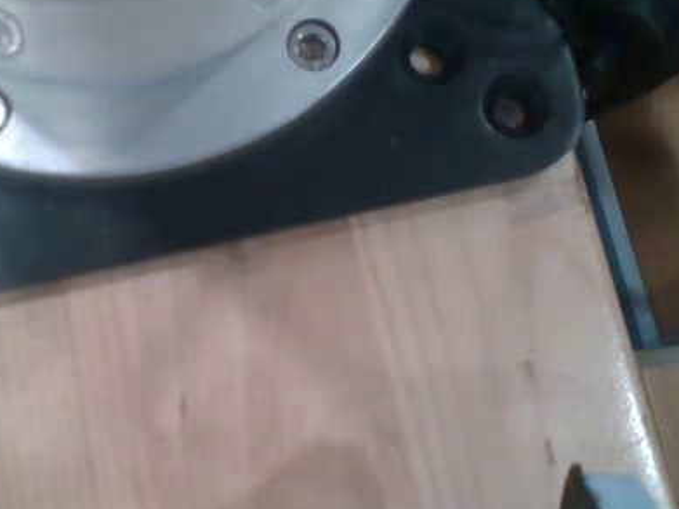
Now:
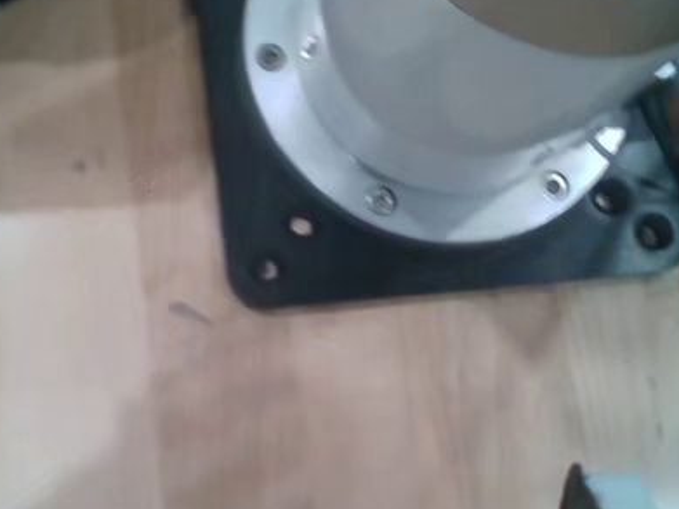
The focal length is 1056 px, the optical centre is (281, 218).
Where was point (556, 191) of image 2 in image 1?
[319, 56]
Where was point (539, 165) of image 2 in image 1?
[273, 7]
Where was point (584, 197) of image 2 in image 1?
[380, 59]
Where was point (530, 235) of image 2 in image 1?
[288, 139]
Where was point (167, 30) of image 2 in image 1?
out of view
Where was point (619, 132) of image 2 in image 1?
out of view
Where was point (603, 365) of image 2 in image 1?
[441, 352]
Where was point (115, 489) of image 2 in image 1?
out of view
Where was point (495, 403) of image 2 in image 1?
[250, 445]
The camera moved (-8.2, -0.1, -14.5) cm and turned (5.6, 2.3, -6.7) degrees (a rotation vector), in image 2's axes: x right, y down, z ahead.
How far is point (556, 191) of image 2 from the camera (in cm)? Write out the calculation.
Same point in image 1: (319, 56)
Lens distortion: small
With the camera's turn undone = (319, 56) rotated by (-5.6, -2.3, 6.7) degrees = (289, 163)
Shift in x = 289 − 556 = -267 px
Pixels from centre = 289 − 281 = 8 px
Depth = (focal length × move right − pixels from centre × move ahead) ÷ shift = (1056 × (-8.2) − 8 × (-14.5)) ÷ (-267) = (-8659.2 − (-116)) ÷ (-267) = -8543.2 ÷ (-267) = 32.0 cm
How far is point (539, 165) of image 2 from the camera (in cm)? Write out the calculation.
Same point in image 1: (273, 7)
Lens distortion: small
With the camera's turn undone = (273, 7) rotated by (-5.6, -2.3, 6.7) degrees = (249, 110)
Shift in x = 249 − 539 = -290 px
Pixels from centre = 249 − 281 = -32 px
Depth = (focal length × move right − pixels from centre × move ahead) ÷ shift = (1056 × (-8.2) − (-32) × (-14.5)) ÷ (-290) = (-8659.2 − 464) ÷ (-290) = -9123.2 ÷ (-290) = 31.5 cm
